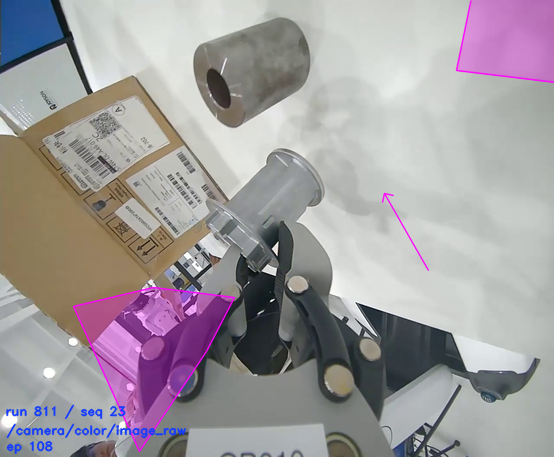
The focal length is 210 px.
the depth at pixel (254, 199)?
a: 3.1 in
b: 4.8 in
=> b
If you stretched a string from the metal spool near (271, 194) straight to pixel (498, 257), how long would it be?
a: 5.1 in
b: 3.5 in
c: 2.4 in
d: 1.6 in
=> a
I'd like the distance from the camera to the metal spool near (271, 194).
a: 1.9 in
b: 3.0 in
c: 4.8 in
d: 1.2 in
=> c
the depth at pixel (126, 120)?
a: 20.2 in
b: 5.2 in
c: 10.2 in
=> c
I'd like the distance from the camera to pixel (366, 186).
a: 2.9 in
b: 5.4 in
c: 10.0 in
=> b
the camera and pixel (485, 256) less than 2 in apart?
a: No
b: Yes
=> a
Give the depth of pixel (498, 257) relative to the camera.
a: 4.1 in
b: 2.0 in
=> a
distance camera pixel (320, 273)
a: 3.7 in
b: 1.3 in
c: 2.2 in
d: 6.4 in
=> a
